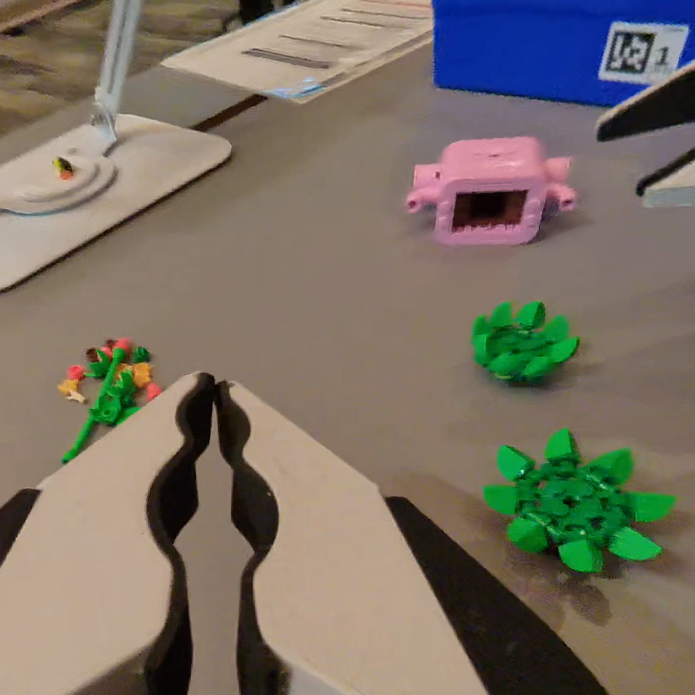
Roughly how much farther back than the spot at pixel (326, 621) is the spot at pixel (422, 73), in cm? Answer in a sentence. Along the viewing axis, the spot at pixel (422, 73) lies beyond the spot at pixel (326, 621) by 46.0cm.
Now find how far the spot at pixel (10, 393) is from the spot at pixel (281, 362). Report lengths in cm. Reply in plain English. Straight-line distance, the spot at pixel (281, 362) to the spot at pixel (10, 393): 13.2cm.
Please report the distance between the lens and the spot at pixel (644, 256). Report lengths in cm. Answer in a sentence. The camera is separated from the spot at pixel (644, 256) by 32.1cm.
